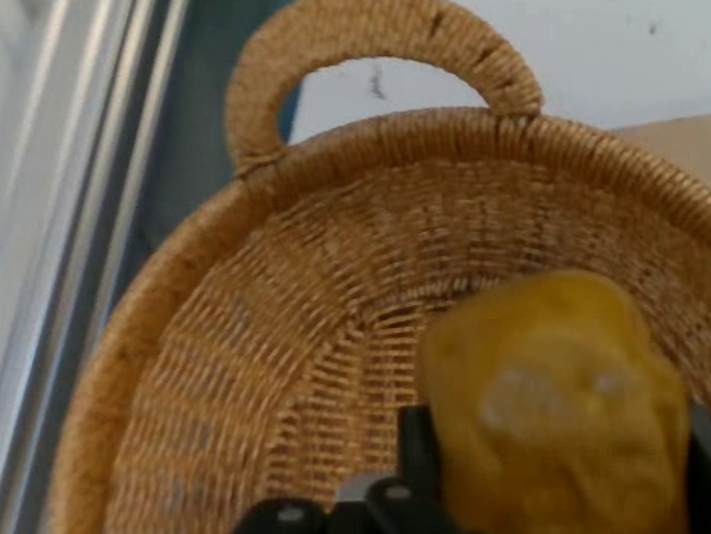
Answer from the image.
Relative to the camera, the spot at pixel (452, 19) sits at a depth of 28.1 cm.
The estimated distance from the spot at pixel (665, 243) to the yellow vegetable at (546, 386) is 16.4 cm.
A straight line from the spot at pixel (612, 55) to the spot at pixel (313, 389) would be 19.2 cm long.
